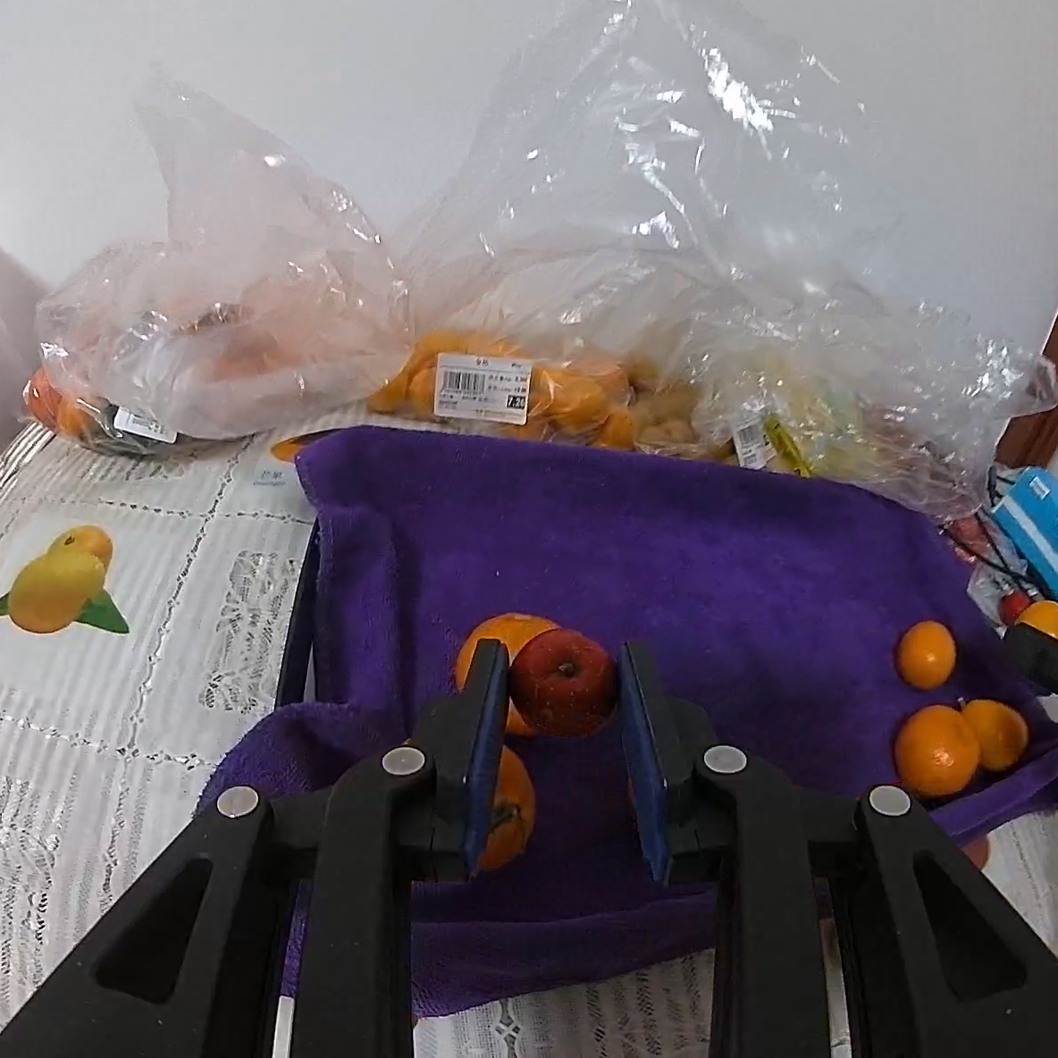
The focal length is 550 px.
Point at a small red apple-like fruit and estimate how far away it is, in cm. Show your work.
Location: (562, 672)
Endpoints: (564, 628), (564, 735)
Size in the image = 735 − 628 = 107 px
True size ≈ 2.3 cm
Distance = focal length × true size / size in the image = 550 × 2.3 / 107 = 11.8 cm
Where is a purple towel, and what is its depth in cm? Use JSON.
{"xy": [771, 591], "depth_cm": 26.1}
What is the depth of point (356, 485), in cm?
21.5
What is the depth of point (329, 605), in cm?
17.3
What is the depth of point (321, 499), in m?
0.190
